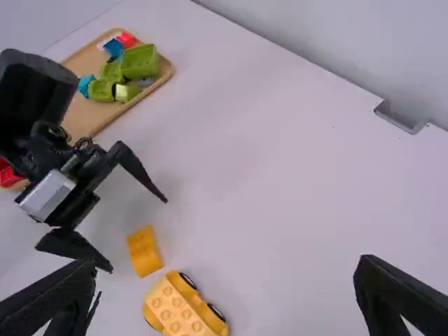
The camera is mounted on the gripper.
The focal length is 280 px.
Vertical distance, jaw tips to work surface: 241 millimetres.
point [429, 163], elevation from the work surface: 0 millimetres.
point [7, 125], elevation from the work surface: 171 millimetres.
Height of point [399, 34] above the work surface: 84 millimetres.
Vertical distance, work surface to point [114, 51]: 21 millimetres.
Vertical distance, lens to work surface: 338 millimetres.
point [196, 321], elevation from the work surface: 42 millimetres.
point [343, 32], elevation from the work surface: 57 millimetres.
